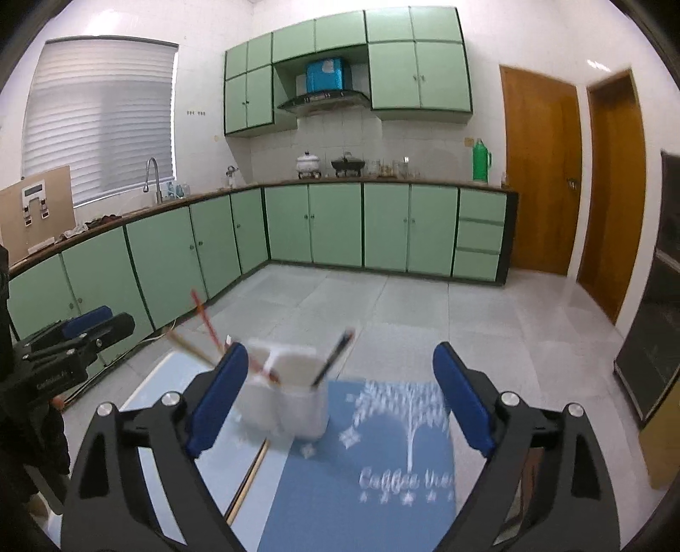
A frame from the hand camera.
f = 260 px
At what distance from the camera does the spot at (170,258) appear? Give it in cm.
About 138.1 cm
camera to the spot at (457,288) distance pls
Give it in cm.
About 186.2 cm
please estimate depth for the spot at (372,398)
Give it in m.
About 0.401 m
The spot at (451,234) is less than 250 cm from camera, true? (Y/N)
Y
